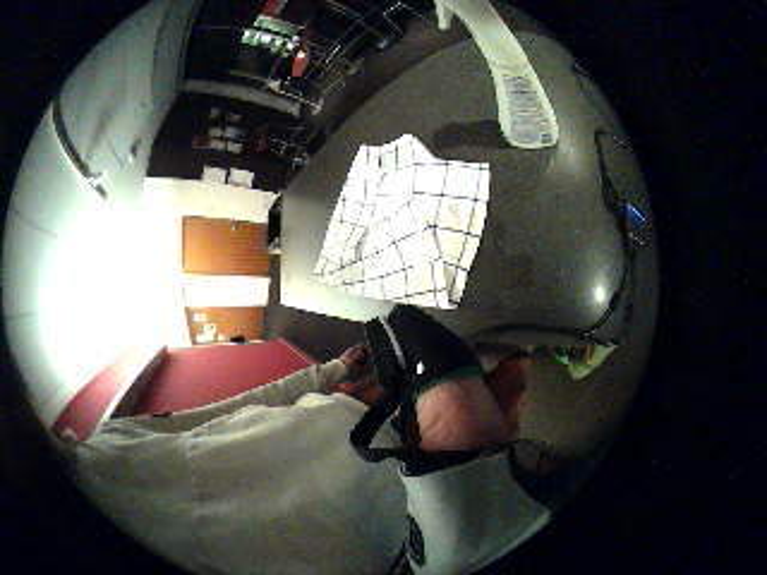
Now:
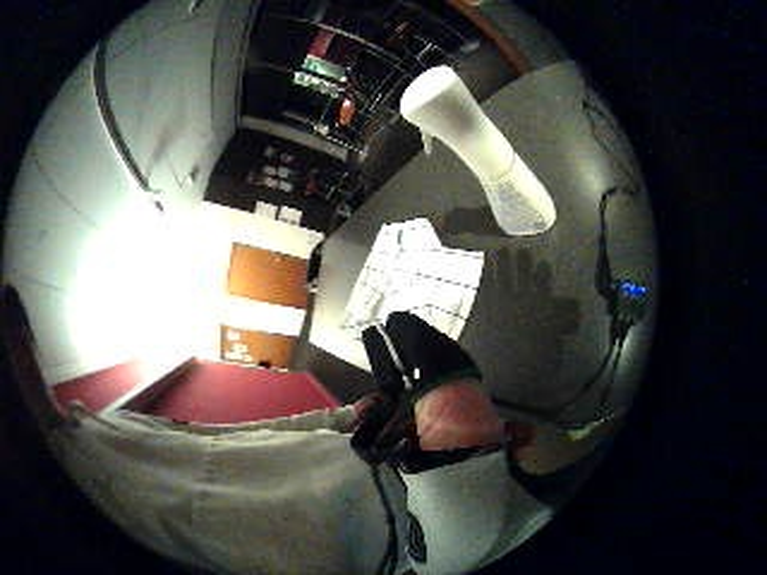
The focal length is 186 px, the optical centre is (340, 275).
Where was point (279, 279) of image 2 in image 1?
[237, 248]
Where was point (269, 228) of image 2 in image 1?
[220, 195]
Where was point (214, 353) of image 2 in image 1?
[184, 338]
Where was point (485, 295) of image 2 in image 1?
[498, 209]
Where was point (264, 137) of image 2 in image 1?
[208, 99]
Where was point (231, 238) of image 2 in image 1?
[180, 212]
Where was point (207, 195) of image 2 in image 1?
[150, 169]
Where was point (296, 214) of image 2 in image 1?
[247, 175]
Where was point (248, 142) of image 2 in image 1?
[190, 106]
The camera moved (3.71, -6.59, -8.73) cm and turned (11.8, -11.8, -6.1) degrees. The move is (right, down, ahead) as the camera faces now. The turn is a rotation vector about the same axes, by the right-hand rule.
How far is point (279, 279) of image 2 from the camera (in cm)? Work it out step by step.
In image 1: (237, 248)
Lens distortion: too large to triangulate
Estimated depth ≈ 420.6 cm
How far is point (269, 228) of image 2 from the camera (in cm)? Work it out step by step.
In image 1: (220, 195)
Lens distortion: too large to triangulate
Estimated depth ≈ 398.4 cm
